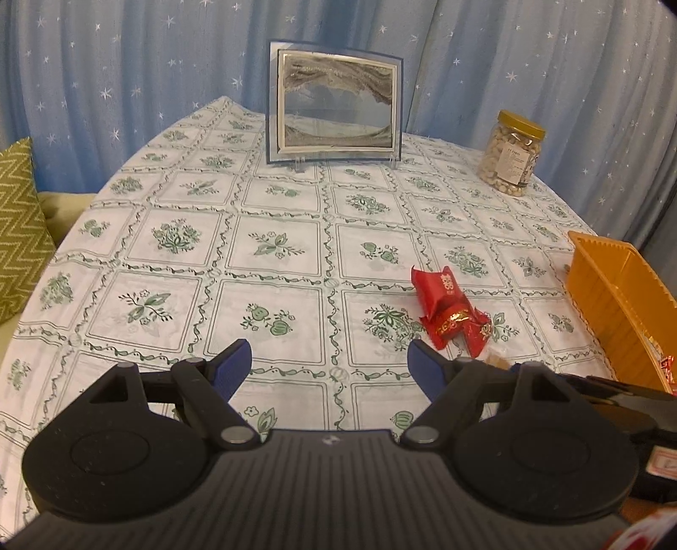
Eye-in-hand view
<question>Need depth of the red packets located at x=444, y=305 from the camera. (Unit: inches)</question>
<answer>9.6 in, roughly.</answer>
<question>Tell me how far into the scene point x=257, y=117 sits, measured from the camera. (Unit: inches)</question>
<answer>Roughly 22.3 in from the viewpoint.</answer>
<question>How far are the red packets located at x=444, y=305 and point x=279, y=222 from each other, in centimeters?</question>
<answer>roughly 18.1 cm</answer>
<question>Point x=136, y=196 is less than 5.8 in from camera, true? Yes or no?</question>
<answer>no</answer>
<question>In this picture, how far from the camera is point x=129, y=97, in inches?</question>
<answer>About 22.4 in.</answer>
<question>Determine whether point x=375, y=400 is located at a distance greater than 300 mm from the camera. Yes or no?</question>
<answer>no</answer>
